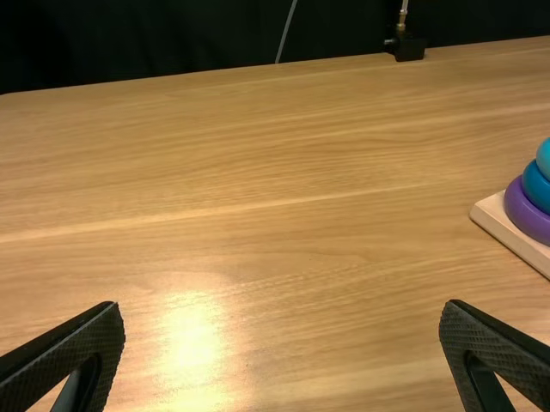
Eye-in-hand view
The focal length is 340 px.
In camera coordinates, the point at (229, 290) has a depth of 10 inches.
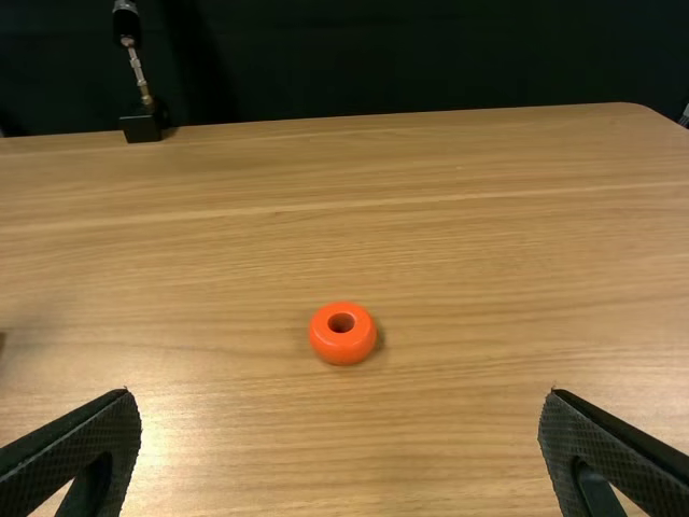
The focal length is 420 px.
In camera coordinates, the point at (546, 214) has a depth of 15 inches.
